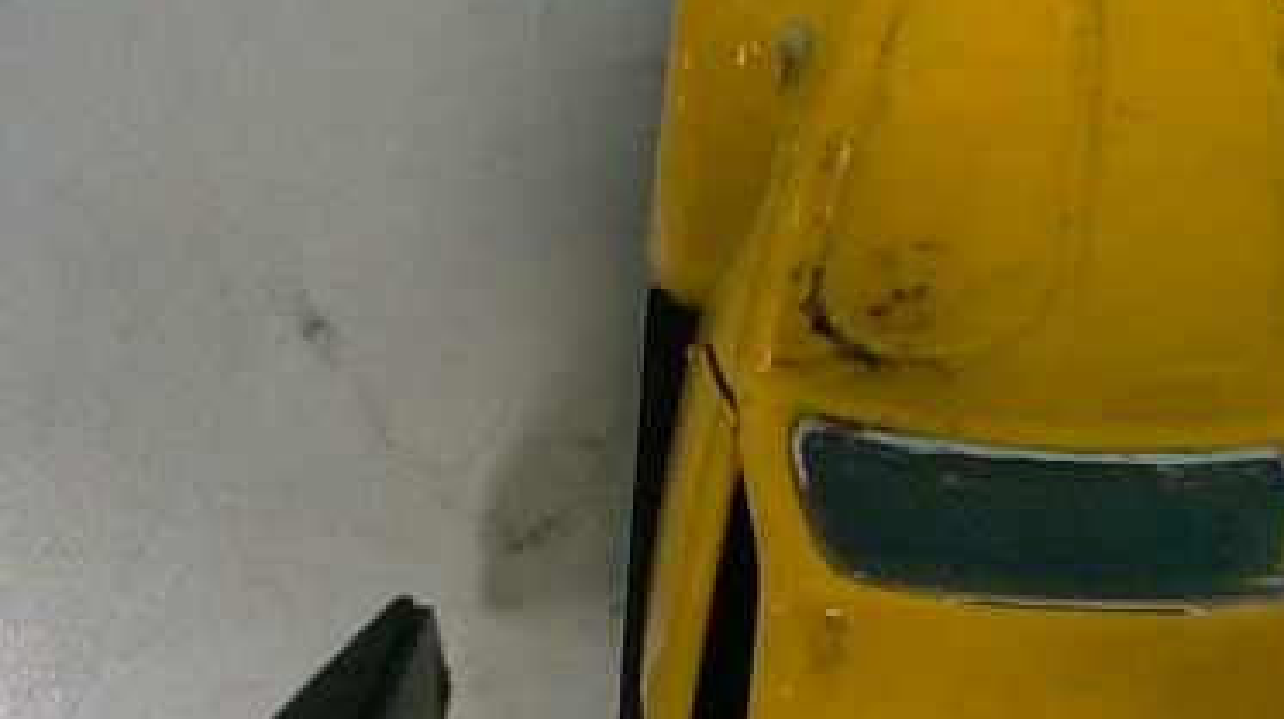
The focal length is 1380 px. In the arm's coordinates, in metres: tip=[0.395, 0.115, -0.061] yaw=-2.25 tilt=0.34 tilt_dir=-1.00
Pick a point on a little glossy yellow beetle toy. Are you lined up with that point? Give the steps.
Little glossy yellow beetle toy: pixel (1027, 159)
Where the gripper would land: (824, 612)
Gap right in the picture ≈ 0.007 m
Gap up in the picture ≈ 0.035 m
Picture right, in the arm's axes = (cos(yaw), sin(yaw)) = (cos(-2.25), sin(-2.25)) = (-0.628, -0.778)
Picture up, in the arm's axes = (-sin(yaw), cos(yaw)) = (0.778, -0.628)
Move = gap right × picture right + gap up × picture up = 0.007 × (-0.628, -0.778) + 0.035 × (0.778, -0.628) = (0.023, -0.027) m
New position = tip + move = (0.395, 0.115) + (0.023, -0.027) = (0.418, 0.088) m
Distance to move = √(0.023² + (-0.027)²) = 0.035 m
Lined up (within 0.02 m)? 0.035 ≥ 0.02, so no
